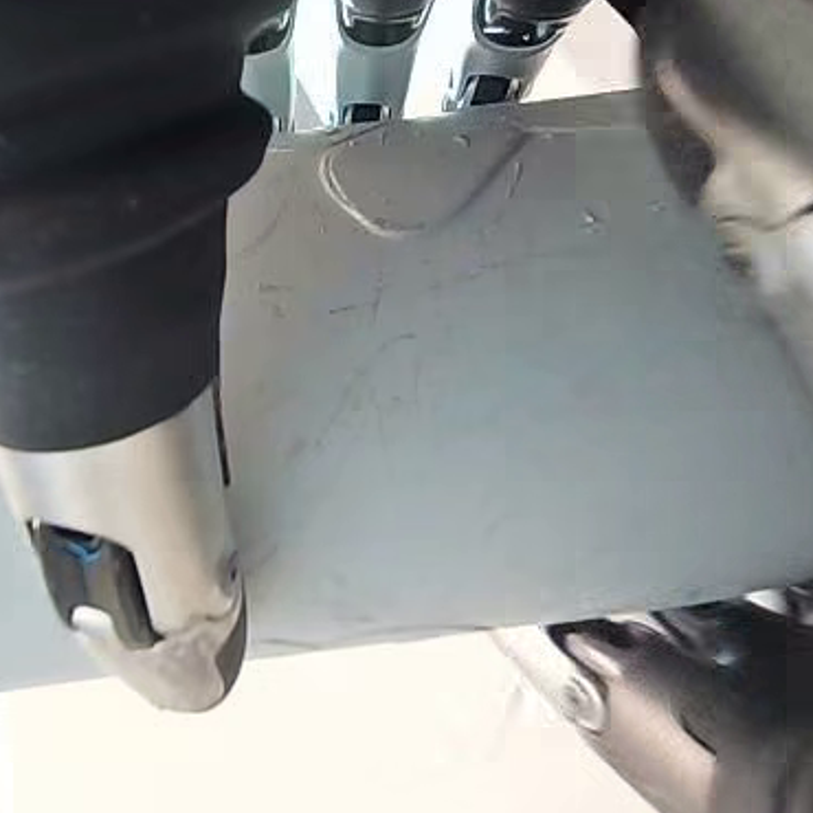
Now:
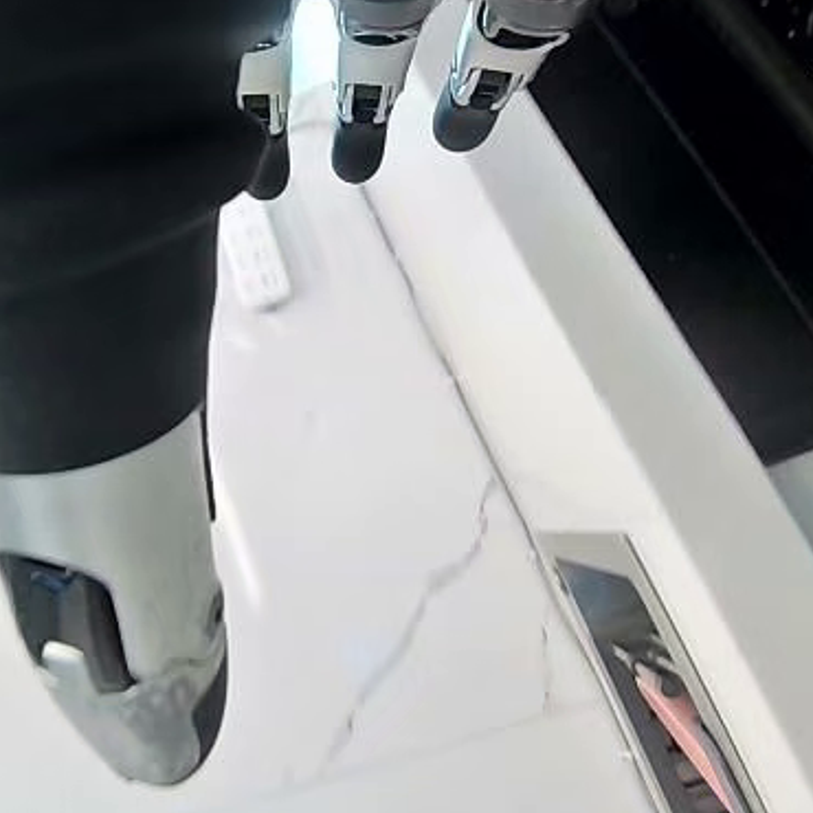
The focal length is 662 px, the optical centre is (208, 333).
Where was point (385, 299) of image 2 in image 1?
hidden
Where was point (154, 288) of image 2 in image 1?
on the gripper
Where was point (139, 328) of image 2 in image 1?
on the gripper
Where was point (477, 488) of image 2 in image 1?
hidden
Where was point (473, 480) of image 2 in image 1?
hidden
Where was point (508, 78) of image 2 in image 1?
on the gripper
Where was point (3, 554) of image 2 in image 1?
on the gripper
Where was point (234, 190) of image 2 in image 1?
on the gripper
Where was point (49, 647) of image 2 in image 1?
on the gripper
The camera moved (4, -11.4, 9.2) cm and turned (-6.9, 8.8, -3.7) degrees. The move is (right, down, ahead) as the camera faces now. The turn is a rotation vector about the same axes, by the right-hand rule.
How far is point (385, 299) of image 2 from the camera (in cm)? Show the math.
Match in image 1: hidden, so can't triangulate
Depth ≈ 76.0 cm
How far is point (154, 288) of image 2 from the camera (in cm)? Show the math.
Match in image 1: it moves with the camera, so can't triangulate
Depth ≈ 6.0 cm
